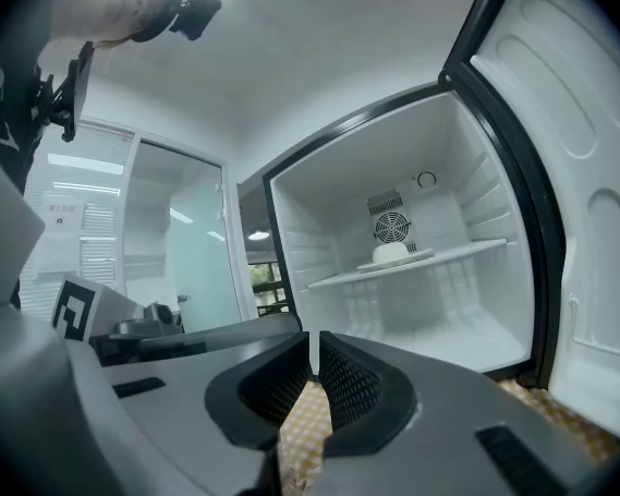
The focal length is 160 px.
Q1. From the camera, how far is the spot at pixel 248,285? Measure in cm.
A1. around 152.8 cm

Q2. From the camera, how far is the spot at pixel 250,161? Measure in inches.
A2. around 67.9 in

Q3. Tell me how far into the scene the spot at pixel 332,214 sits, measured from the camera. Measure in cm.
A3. around 48.5 cm

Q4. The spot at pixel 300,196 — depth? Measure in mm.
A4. around 392 mm

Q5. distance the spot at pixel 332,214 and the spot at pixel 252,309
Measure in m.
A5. around 1.351 m

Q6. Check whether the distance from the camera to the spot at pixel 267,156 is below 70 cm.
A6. no

